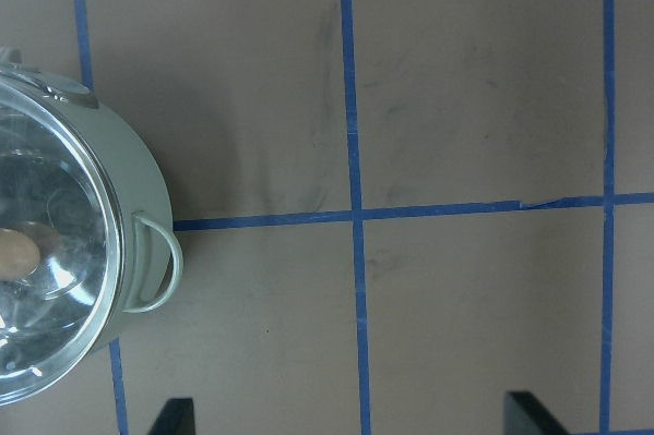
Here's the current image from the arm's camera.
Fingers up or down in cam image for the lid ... up
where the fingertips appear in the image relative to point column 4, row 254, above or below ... below
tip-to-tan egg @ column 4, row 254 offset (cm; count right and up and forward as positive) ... -26, 1, 26
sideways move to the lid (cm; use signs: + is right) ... -25
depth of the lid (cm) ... 44
